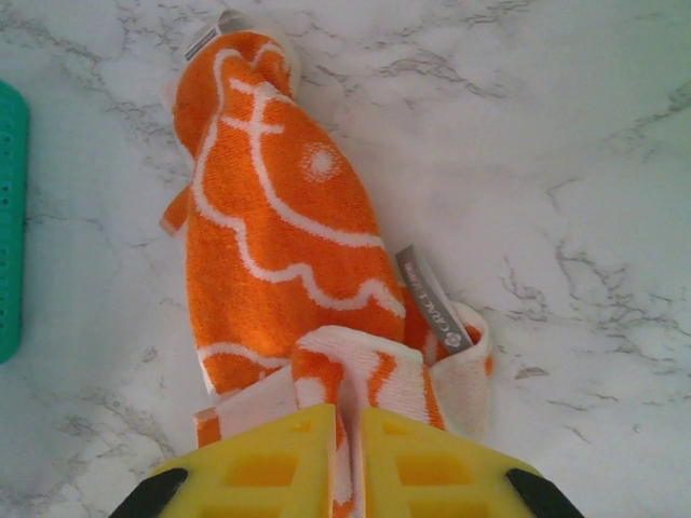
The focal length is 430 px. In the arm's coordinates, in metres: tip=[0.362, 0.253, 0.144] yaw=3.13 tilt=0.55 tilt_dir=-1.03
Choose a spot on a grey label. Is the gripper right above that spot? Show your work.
Grey label: at (433, 303)
Going straight down, the gripper lands at: (417, 353)
Error right in the image ≈ 0.005 m
Error up in the image ≈ 0.020 m
Image right, in the arm's axes = (cos(yaw), sin(yaw)) = (cos(3.13), sin(3.13)) = (-1.000, 0.012)
Image up, in the arm's axes = (-sin(yaw), cos(yaw)) = (-0.012, -1.000)
Move = error right × image right + error up × image up = 0.005 × (-1.000, 0.012) + 0.020 × (-0.012, -1.000) = (-0.005, -0.020) m
Goal = tip + move = (0.362, 0.253) + (-0.005, -0.020) = (0.357, 0.233) m
Distance to move = √((-0.005)² + (-0.020)²) = 0.021 m
Lined up (within 0.02 m)? 0.021 ≥ 0.02, so no
